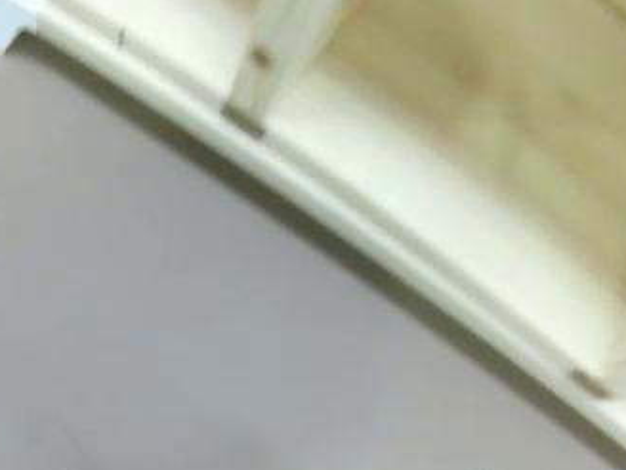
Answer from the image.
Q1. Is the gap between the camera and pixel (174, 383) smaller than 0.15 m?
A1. no

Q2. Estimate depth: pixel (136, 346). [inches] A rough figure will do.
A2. ~12 in

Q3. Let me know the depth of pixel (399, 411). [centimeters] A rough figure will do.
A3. ~32 cm

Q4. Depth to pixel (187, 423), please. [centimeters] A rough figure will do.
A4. ~29 cm

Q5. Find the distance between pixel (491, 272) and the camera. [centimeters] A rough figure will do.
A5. ~28 cm

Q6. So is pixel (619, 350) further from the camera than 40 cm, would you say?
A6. no

